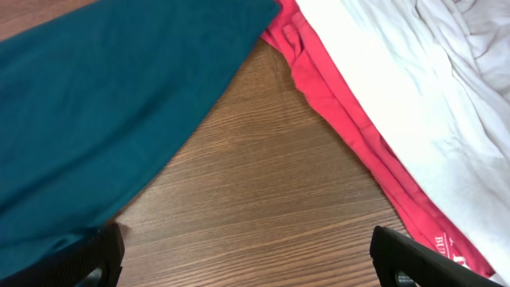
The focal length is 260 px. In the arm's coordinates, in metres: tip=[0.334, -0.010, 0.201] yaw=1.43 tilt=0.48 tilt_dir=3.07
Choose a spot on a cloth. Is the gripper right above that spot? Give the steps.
Cloth: at (438, 112)
Where the gripper would land: (260, 181)
Error right in the image ≈ 0.187 m
Error up in the image ≈ 0.077 m
Image right, in the arm's axes = (cos(yaw), sin(yaw)) = (cos(1.43), sin(1.43)) = (0.140, 0.990)
Image up, in the arm's axes = (-sin(yaw), cos(yaw)) = (-0.990, 0.140)
Move = error right × image right + error up × image up = 0.187 × (0.140, 0.990) + 0.077 × (-0.990, 0.140) = (-0.050, 0.196) m
Goal = tip + move = (0.334, -0.010) + (-0.050, 0.196) = (0.284, 0.186) m
Length of the move = √((-0.050)² + 0.196²) = 0.202 m
Lined up (within 0.02 m)? 0.202 ≥ 0.02, so no
